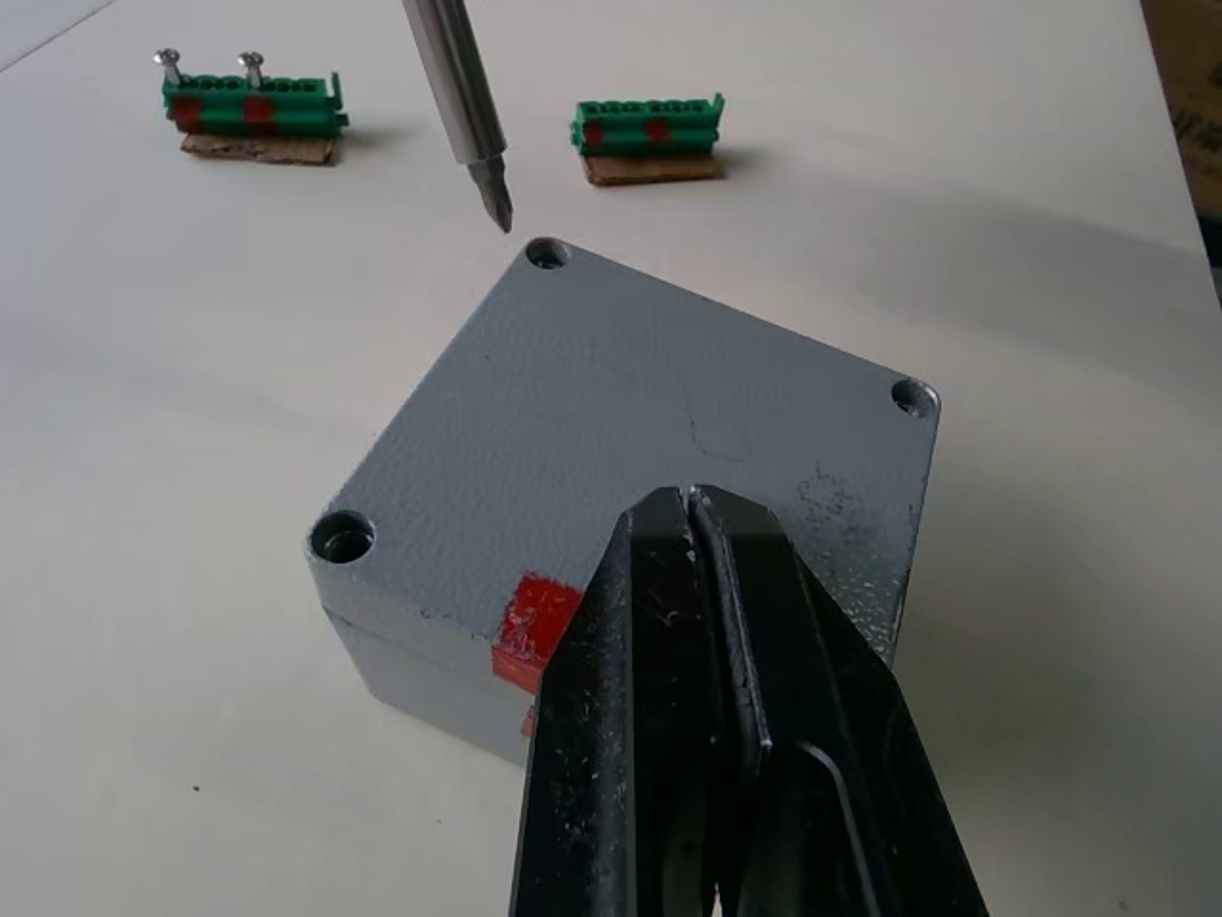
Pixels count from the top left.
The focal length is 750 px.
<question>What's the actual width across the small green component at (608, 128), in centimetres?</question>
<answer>The small green component at (608, 128): about 1.6 cm.</answer>
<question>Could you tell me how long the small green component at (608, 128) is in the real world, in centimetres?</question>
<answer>Roughly 4.8 cm.</answer>
